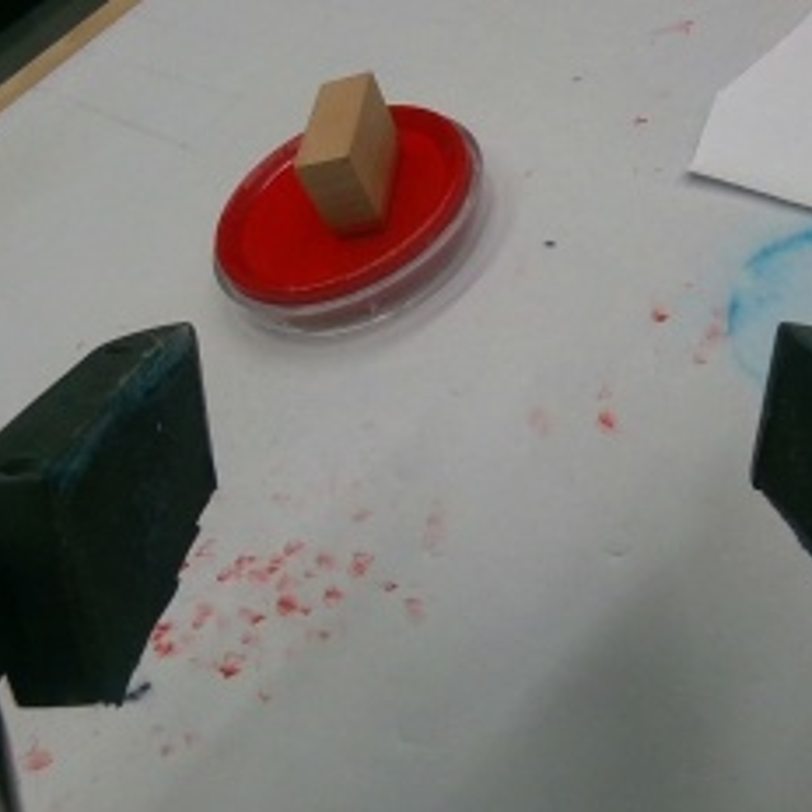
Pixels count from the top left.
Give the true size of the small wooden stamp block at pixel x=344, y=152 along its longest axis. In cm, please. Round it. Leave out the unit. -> 4
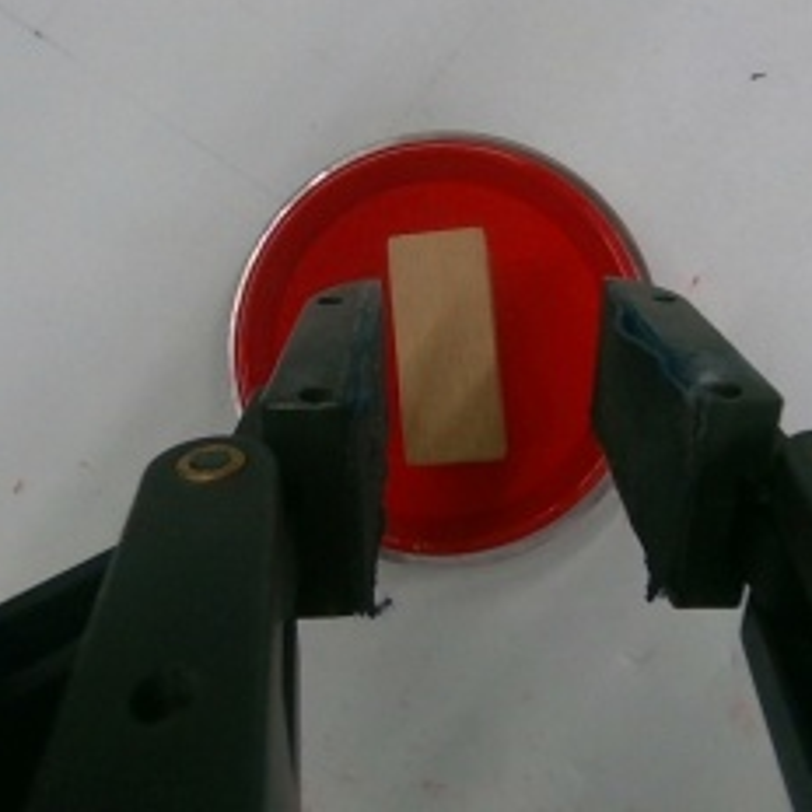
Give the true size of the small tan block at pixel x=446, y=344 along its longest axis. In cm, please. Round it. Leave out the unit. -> 3
